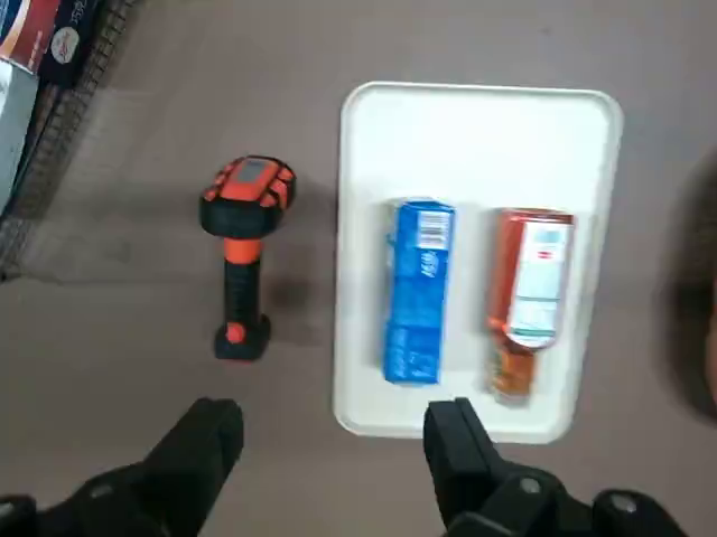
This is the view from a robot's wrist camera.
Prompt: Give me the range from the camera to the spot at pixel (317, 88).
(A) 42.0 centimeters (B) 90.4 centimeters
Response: A

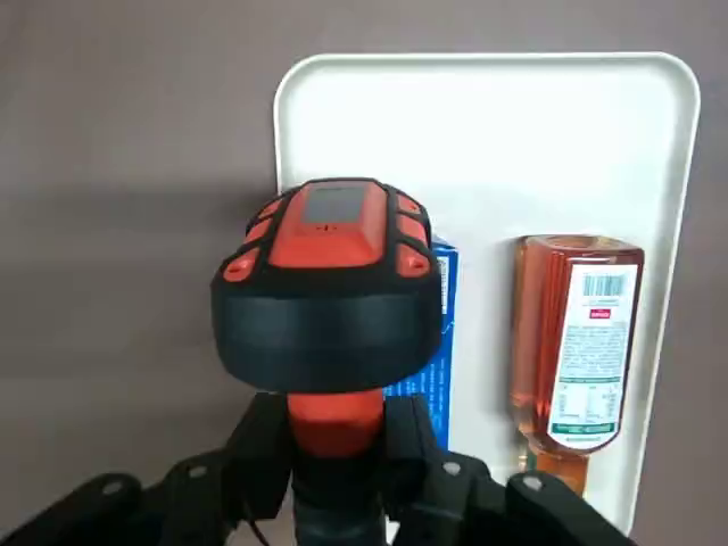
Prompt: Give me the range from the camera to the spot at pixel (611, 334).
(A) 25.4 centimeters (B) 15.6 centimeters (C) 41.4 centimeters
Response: A

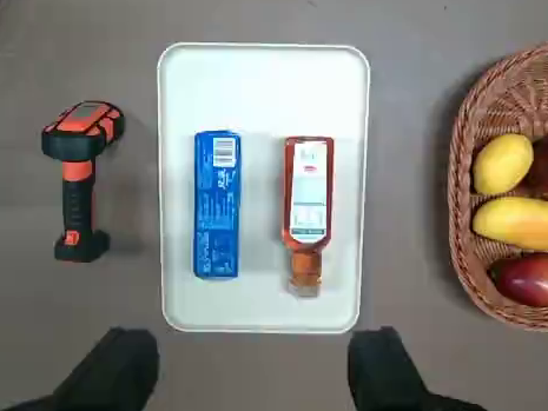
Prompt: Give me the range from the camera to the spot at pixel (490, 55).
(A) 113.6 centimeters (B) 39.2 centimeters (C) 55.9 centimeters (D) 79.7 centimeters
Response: C

